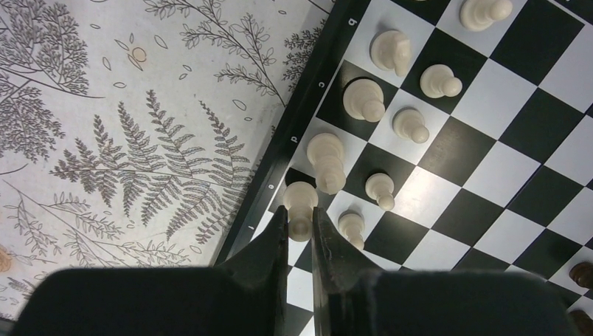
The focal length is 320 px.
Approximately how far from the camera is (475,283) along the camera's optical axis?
32 millimetres

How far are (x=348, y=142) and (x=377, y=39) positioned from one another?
0.052 meters

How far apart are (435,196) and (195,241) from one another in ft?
0.523

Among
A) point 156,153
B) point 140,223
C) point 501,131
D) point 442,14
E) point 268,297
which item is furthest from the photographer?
point 140,223

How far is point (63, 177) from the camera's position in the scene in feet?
0.668

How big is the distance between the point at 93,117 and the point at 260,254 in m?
0.156

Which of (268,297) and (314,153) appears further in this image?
(314,153)

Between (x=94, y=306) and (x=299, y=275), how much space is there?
7.37 inches

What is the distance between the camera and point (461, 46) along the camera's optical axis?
15.1 centimetres

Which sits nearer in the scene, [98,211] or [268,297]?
[268,297]

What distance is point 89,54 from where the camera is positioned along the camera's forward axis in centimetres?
17.3

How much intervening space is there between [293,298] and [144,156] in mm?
135

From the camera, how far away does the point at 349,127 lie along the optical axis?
0.550 ft

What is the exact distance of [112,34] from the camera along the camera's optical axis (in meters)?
0.169

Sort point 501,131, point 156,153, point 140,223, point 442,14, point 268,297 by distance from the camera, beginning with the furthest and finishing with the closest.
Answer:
point 140,223, point 156,153, point 501,131, point 442,14, point 268,297

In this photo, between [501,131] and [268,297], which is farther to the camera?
[501,131]

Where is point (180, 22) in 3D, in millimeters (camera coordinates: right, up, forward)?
(-60, 75, 166)

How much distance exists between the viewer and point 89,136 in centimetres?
19.2

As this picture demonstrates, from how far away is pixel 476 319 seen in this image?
0.030m

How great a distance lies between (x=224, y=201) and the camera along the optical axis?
0.681ft

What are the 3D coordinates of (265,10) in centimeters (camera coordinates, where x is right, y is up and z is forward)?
(-1.5, 7.9, 16.3)

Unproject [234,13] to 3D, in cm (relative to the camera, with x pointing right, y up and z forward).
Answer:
(-3.2, 7.8, 16.3)

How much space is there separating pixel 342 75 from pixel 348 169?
0.051 m
